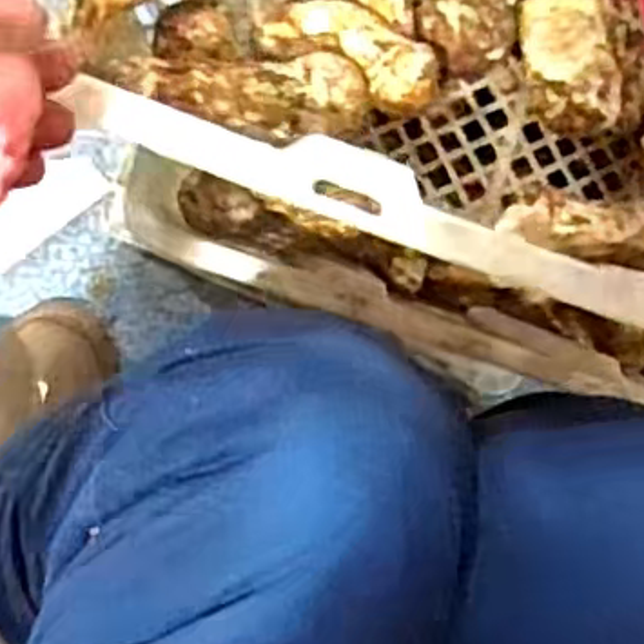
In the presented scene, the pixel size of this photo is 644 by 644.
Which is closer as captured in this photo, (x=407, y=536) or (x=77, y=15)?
(x=407, y=536)

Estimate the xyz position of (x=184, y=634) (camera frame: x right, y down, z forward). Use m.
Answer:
(-0.045, 0.100, 0.353)

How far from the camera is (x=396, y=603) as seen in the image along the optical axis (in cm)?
37.2

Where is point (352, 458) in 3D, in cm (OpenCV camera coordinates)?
(1.0, 4.6, 36.6)

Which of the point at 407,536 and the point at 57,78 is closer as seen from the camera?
the point at 57,78

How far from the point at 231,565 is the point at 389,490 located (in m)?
0.06

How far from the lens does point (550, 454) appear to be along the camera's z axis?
38.6cm

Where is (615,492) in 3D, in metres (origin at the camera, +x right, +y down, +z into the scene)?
(0.097, 0.056, 0.364)

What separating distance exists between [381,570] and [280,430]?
57mm

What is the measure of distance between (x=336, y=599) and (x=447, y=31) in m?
0.26

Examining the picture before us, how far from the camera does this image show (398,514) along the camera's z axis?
1.204ft

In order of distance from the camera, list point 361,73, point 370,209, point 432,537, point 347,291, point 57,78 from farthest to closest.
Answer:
1. point 347,291
2. point 361,73
3. point 432,537
4. point 370,209
5. point 57,78

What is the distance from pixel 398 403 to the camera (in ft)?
1.24

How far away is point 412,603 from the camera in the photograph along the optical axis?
376 mm

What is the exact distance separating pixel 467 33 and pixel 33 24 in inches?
9.36

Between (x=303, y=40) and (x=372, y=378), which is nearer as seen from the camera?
(x=372, y=378)

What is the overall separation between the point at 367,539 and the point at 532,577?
0.189 ft

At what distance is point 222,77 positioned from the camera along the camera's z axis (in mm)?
443

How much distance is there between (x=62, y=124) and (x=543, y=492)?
0.20m

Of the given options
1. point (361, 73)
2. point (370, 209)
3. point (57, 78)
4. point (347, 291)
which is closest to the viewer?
point (57, 78)

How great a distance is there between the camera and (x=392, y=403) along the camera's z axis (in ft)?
1.24

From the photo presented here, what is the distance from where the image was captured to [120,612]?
0.37 meters

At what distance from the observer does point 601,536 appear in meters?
0.36
